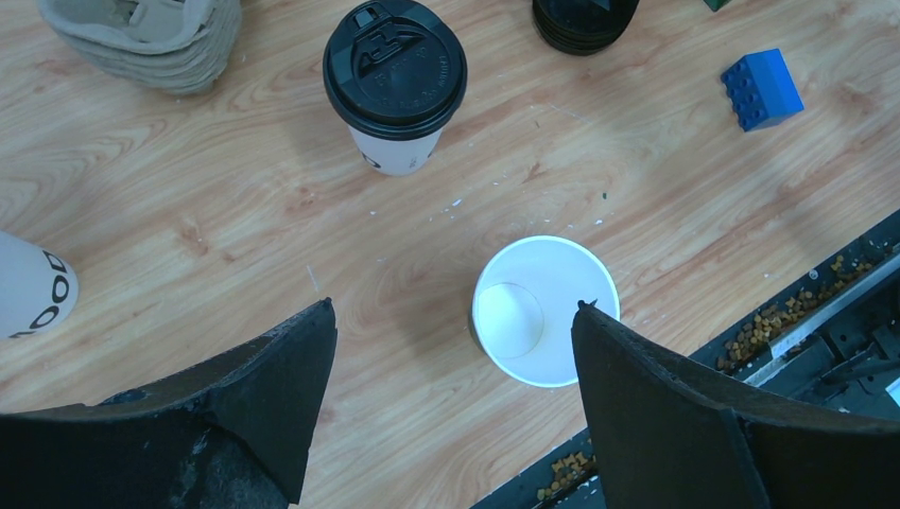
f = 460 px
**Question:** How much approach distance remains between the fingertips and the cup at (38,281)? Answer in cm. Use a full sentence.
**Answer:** The gripper's remaining advance to be level with the cup at (38,281) is 9.1cm.

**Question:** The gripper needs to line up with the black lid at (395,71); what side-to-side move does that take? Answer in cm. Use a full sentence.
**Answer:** Relative to the jaws, the side-to-side position of the black lid at (395,71) is 3.7cm to the left.

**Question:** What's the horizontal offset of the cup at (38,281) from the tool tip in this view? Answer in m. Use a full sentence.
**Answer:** The left/right displacement of the cup at (38,281) relative to the tool tip is 0.269m to the left.

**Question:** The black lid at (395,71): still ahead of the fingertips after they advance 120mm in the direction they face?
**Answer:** yes

